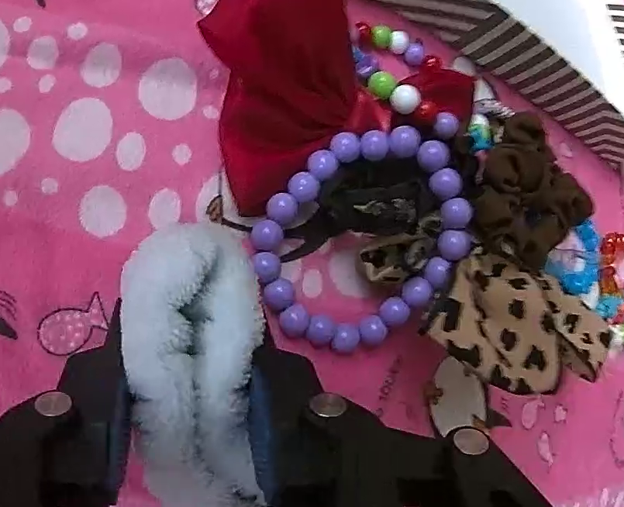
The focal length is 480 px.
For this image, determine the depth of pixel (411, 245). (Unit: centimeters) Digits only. 14.3
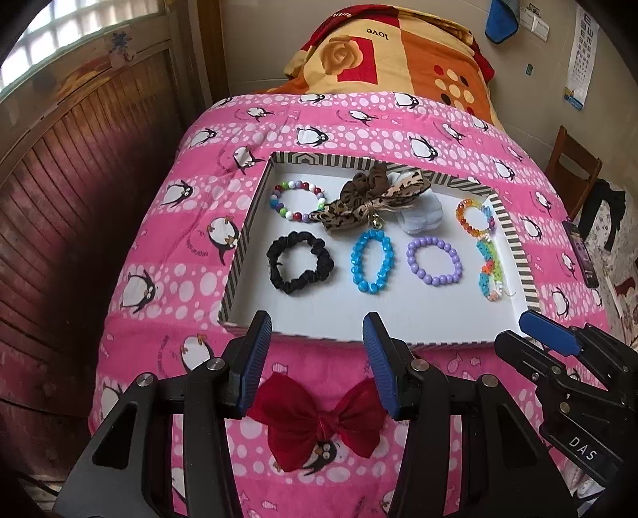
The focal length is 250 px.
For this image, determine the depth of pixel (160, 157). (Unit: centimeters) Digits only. 45.6
